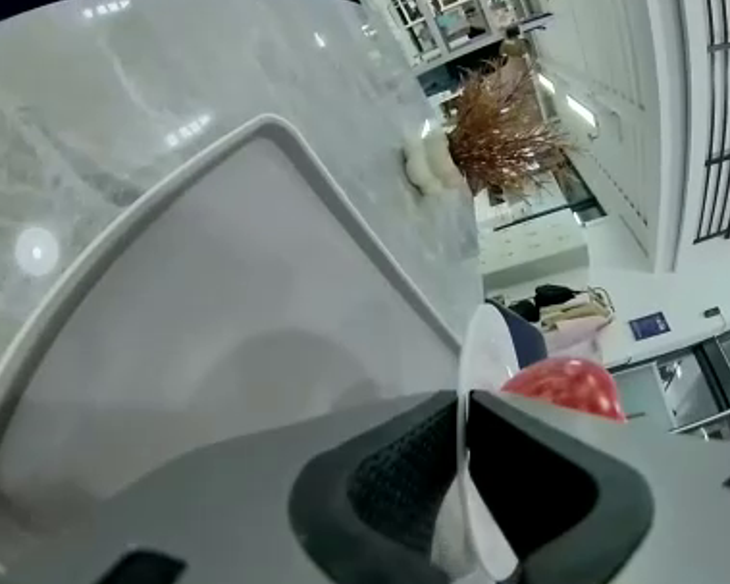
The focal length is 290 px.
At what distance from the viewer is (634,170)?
97.71 inches

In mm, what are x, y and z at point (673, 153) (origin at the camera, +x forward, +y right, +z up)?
(1463, 2692, 1228)

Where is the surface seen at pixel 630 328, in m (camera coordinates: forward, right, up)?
(2.432, 2.951, -0.534)

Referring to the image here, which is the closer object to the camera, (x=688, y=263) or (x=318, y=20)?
(x=318, y=20)

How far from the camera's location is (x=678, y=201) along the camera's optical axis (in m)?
1.748

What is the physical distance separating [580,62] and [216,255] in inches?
203.44

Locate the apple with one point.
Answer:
(563, 386)

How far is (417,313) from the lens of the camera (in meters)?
0.325

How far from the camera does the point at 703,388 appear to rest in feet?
5.797

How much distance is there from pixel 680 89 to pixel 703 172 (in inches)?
48.09

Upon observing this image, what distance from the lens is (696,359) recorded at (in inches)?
76.28

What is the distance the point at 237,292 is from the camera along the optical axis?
0.168m

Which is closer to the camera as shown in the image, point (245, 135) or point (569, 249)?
point (245, 135)

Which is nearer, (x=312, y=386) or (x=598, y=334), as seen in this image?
(x=312, y=386)

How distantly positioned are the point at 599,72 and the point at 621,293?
306.2 centimetres

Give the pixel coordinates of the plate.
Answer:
(488, 351)

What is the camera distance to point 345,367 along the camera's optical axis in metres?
0.222

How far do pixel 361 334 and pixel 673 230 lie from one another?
150.66 inches

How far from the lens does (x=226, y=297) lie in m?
0.162
